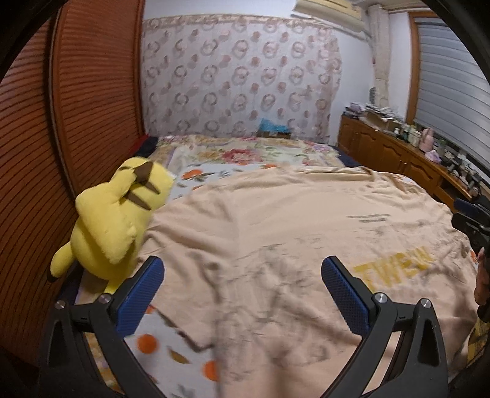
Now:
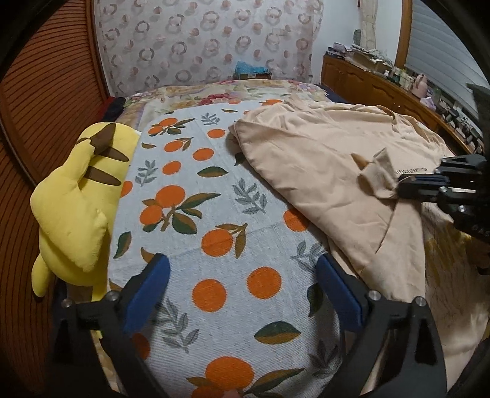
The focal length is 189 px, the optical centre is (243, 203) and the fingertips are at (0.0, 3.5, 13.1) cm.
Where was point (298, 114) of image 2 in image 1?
[283, 176]
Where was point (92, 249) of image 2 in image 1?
[121, 248]
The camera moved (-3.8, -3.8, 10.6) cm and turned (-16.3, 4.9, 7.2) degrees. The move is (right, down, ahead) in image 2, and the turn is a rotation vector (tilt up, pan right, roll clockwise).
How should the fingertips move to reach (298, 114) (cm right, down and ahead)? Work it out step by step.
In image 1: (283, 176)
Lens distortion: too large to triangulate
Depth by eye ≈ 22.3 cm
Right of the camera ≈ 7.3 cm
Down from the camera ≈ -11.8 cm
Offset = (right, down, depth) − fingertips = (7.3, -11.8, 22.3) − (0.0, 3.5, 13.1) = (7.3, -15.3, 9.2) cm
Is that point where the fingertips would close? no
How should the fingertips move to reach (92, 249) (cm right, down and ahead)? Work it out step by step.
In image 1: (121, 248)
Lens distortion: noticeable, but triangulation still works here
Corrected for the turn = (121, 248) rotated by (16.3, -4.9, -7.2) degrees = (106, 211)
Parallax in y = 211 − 249 = -38 px
Pixels from centre = 211 − 203 = 8 px
Depth = (focal length × move down − pixels from centre × move ahead) ÷ parallax = (189 × (-3.8) − 8 × 10.6) ÷ (-38) = (-718.2 − 84.8) ÷ (-38) = -803 ÷ (-38) = 21.1 cm
Right of the camera ≈ -23.1 cm
Down from the camera ≈ 7.1 cm
Offset = (right, down, depth) − fingertips = (-23.1, 7.1, 21.1) − (0.0, 3.5, 13.1) = (-23.1, 3.6, 8.0) cm
Is that point where the fingertips would close? no
